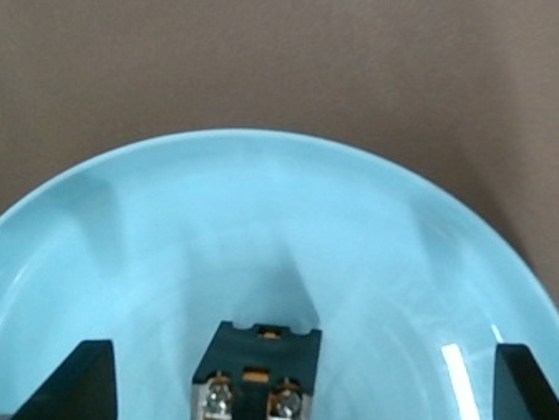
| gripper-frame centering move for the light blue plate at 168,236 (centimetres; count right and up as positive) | -3.9, 3.3 |
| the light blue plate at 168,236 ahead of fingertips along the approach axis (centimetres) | 1.6 |
